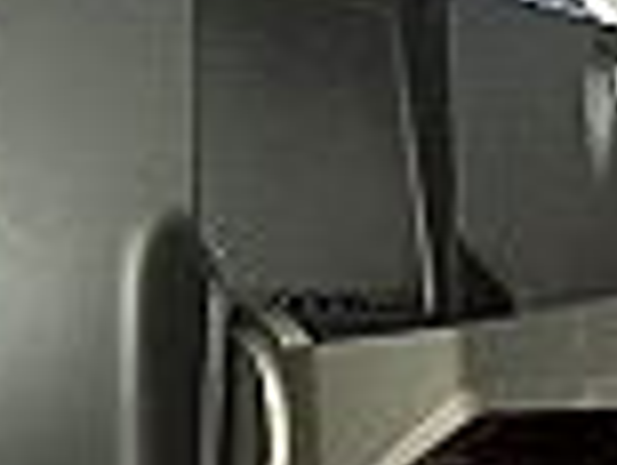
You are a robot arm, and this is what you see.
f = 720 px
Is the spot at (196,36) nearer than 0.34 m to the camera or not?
no
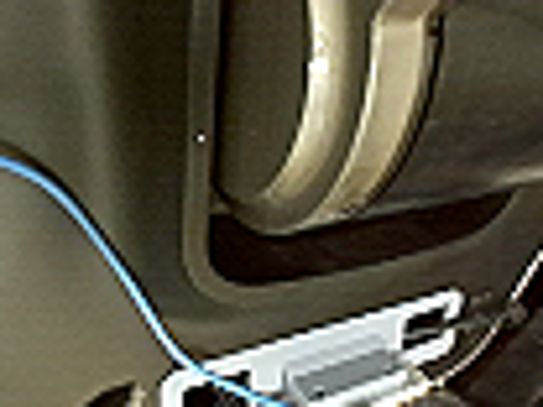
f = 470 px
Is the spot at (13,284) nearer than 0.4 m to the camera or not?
yes
